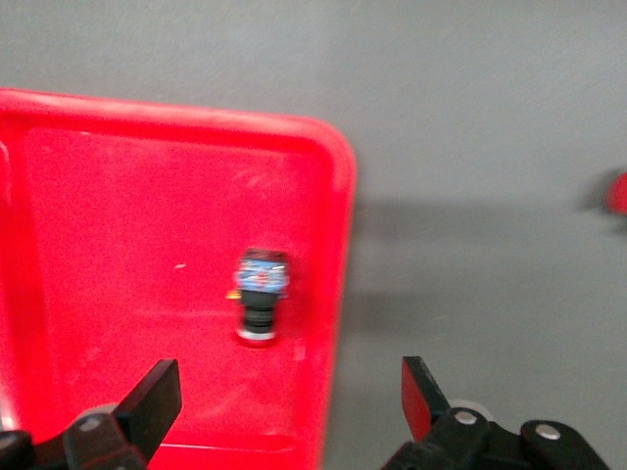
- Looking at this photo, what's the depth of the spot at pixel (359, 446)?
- 14.4in
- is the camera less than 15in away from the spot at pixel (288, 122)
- Yes
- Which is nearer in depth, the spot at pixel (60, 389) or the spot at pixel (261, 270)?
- The spot at pixel (261, 270)
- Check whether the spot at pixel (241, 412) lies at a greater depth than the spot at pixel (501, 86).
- Yes
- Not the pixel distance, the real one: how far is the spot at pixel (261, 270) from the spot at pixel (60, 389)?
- 9.0in
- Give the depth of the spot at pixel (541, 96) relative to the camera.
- 10.8in
